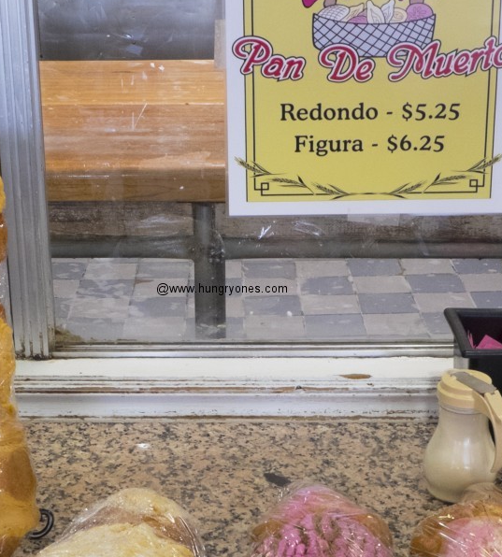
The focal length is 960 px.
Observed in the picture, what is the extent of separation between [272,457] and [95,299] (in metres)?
0.31

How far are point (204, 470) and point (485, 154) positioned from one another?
48 cm

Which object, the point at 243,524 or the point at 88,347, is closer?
the point at 243,524

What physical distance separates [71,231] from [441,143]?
1.46ft

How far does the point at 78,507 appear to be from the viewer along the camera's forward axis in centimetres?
96

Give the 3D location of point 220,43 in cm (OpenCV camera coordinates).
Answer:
(-3, -26, 105)

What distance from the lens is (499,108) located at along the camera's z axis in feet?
3.55

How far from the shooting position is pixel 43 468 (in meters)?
1.03

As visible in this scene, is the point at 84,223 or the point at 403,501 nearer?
the point at 403,501

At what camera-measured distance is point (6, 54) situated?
40.6 inches

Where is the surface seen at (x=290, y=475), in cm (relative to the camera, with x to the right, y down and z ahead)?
(4, 21, 102)

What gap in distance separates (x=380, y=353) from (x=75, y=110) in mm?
474

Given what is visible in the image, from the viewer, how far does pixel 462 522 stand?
0.81 m

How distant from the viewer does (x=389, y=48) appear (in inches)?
41.4

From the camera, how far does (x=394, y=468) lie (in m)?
1.04

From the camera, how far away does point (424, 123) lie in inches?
42.6

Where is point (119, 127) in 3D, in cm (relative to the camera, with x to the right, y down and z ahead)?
(-16, -18, 112)

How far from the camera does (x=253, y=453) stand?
1.07 meters

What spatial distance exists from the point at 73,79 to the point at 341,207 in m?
0.34

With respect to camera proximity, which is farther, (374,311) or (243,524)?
(374,311)

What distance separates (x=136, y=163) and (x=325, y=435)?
15.3 inches
